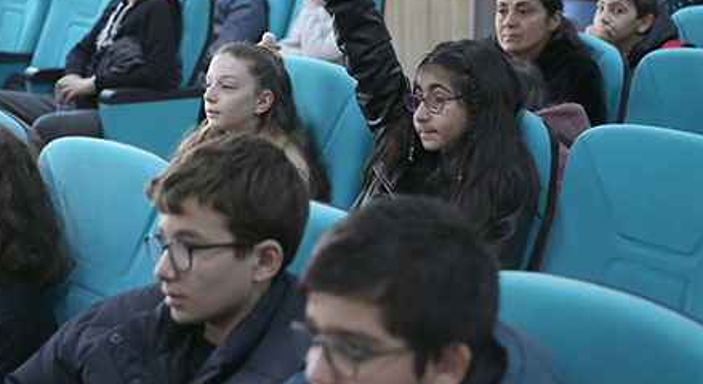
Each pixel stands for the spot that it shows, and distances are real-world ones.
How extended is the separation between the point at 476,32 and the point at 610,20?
2.05m

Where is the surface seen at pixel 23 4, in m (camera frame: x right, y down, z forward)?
(-1.46, -0.83, 5.41)

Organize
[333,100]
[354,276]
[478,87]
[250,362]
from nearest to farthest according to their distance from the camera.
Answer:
[354,276], [250,362], [478,87], [333,100]

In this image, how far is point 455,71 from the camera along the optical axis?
254 cm

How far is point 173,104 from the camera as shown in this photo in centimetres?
427

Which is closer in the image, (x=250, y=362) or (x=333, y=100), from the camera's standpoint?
(x=250, y=362)

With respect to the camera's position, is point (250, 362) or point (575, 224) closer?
point (250, 362)

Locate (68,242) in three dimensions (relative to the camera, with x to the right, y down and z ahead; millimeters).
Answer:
(-487, 87, 2103)

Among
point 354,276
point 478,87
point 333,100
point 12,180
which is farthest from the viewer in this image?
point 333,100

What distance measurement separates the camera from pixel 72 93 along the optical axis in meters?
4.36

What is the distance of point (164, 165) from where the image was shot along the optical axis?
6.57ft

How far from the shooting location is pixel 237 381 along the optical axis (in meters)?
1.56

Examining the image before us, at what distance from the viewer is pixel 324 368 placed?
1216mm

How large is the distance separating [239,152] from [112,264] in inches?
18.1

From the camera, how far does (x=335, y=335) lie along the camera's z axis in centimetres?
121

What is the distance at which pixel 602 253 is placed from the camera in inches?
89.7

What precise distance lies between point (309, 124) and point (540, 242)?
0.80 meters

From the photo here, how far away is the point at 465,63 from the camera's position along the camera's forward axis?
2.55 m

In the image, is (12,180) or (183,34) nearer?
(12,180)

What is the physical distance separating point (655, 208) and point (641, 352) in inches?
35.2

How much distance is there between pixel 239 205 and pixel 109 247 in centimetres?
49

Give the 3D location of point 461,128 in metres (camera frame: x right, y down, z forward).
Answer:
(0.23, -0.13, 2.53)

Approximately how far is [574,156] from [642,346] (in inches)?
40.0
